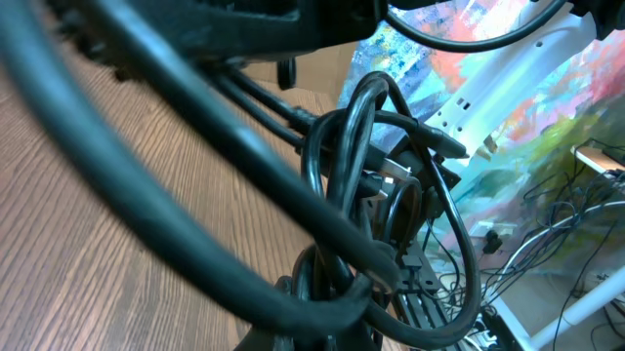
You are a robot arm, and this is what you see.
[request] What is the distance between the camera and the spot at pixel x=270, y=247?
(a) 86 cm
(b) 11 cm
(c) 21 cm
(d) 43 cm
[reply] d
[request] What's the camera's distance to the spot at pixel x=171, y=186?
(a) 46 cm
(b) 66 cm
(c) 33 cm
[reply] a
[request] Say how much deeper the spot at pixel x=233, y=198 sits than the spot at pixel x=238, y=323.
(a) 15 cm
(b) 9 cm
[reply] a
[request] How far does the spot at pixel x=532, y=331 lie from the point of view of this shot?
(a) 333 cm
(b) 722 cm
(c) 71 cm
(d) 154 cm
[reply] d
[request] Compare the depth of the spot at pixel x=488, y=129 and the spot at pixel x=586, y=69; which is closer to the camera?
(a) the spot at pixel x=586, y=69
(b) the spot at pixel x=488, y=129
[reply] b
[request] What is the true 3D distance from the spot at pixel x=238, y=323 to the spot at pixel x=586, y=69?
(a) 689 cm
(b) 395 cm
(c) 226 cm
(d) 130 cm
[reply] d
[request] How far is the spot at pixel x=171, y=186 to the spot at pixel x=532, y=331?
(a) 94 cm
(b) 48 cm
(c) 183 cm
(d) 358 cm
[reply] c
